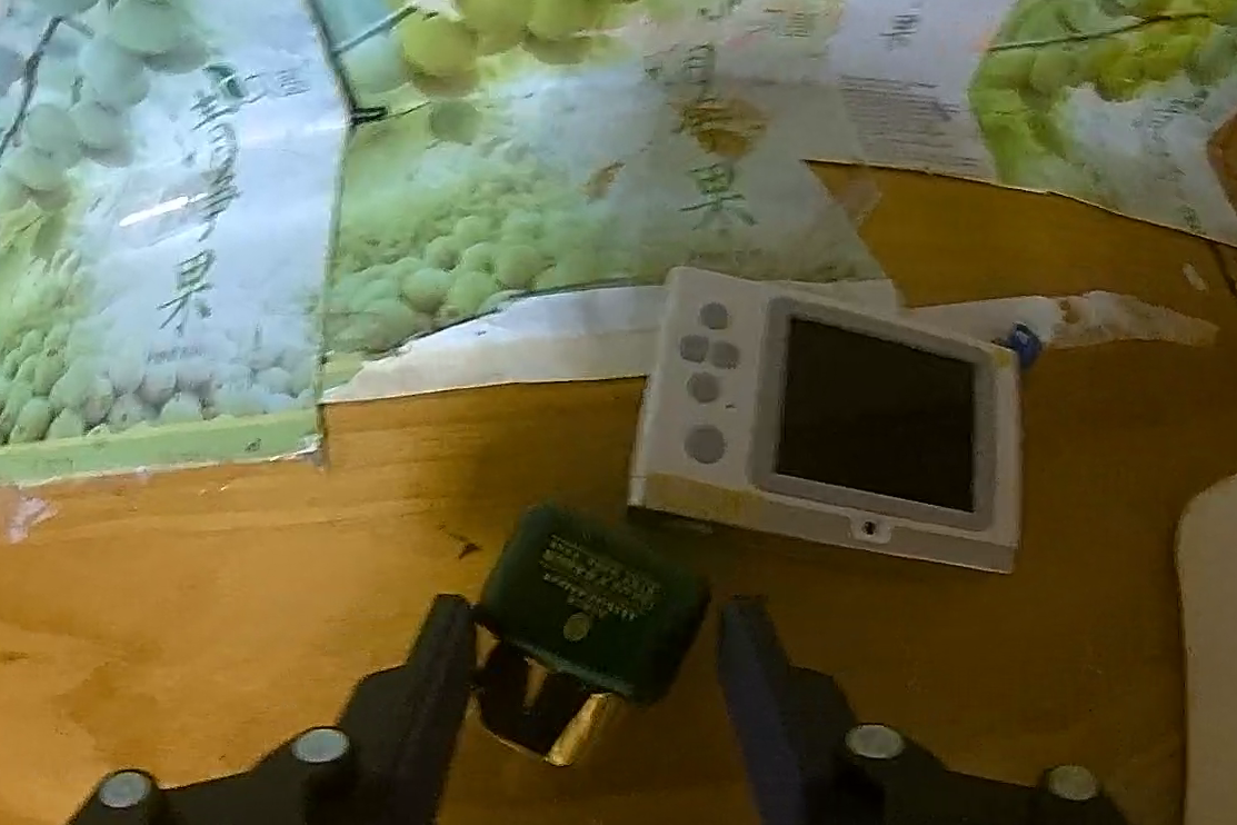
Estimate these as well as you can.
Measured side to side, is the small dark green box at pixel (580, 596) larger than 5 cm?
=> No.
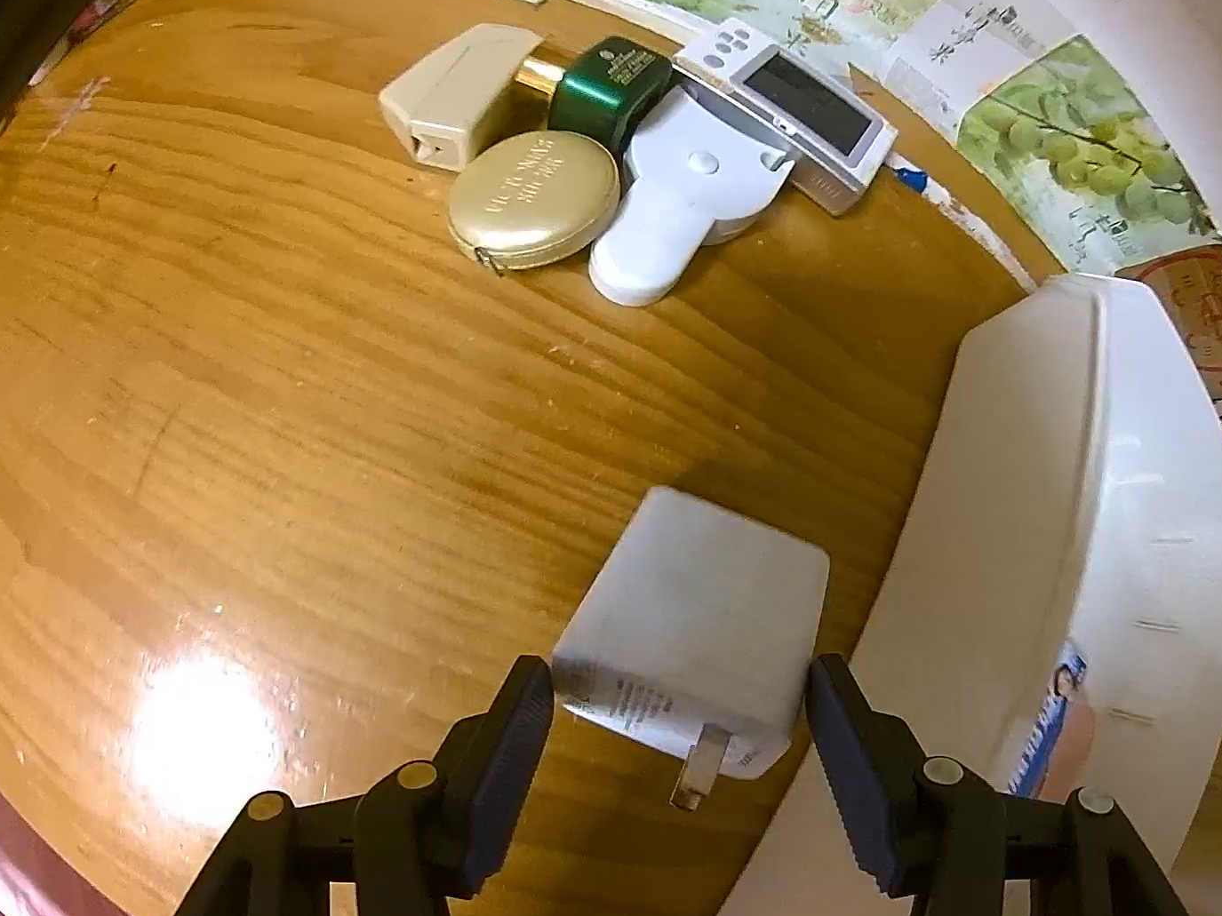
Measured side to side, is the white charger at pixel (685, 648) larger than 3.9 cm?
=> Yes.
